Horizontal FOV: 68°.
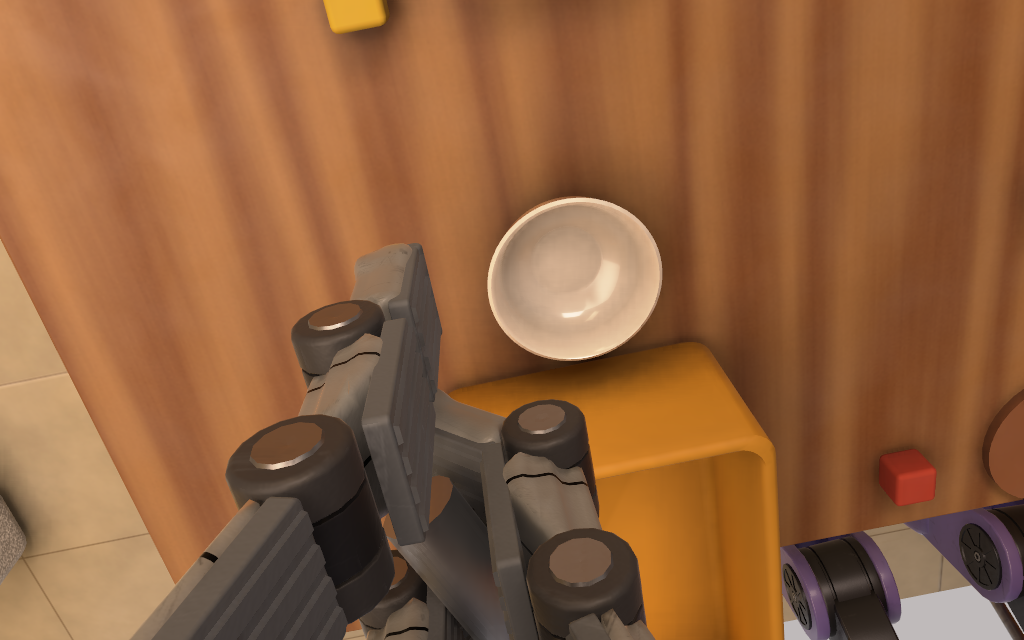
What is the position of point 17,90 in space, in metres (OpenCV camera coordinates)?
(-0.201, -0.093, 0.312)

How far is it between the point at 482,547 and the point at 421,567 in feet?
0.04

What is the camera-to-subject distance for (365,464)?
0.335ft

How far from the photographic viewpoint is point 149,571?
1325 millimetres

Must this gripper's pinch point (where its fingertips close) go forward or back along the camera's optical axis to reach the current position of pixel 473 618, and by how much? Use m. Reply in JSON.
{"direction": "back", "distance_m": 0.020}

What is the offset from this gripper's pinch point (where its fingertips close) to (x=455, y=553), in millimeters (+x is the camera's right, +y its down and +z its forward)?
(1, 14, -26)

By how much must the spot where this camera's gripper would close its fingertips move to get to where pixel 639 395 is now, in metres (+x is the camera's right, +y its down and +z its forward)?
(0.068, 0.010, 0.194)

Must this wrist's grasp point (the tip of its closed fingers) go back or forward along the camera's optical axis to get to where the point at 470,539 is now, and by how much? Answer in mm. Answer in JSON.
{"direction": "back", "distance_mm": 24}

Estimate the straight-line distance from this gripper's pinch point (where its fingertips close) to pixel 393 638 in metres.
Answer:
0.04

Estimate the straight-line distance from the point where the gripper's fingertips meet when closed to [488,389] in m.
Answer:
0.22

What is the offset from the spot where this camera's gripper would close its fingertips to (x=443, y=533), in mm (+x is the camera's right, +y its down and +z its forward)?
(0, 10, -27)

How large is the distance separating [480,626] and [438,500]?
2.4 centimetres

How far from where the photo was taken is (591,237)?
13.83 inches

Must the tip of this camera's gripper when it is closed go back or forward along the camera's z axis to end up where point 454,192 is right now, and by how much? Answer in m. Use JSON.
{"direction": "forward", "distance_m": 0.192}

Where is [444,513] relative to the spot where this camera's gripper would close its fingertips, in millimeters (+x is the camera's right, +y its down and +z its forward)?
(0, 7, -27)

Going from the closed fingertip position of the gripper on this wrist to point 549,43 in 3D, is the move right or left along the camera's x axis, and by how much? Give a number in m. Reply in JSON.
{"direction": "right", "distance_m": 0.026}

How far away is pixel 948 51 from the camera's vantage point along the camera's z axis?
335 millimetres

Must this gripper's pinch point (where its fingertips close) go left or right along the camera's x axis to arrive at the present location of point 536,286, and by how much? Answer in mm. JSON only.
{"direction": "right", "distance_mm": 22}

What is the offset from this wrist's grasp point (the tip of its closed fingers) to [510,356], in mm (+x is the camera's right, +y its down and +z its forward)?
(10, -6, 230)
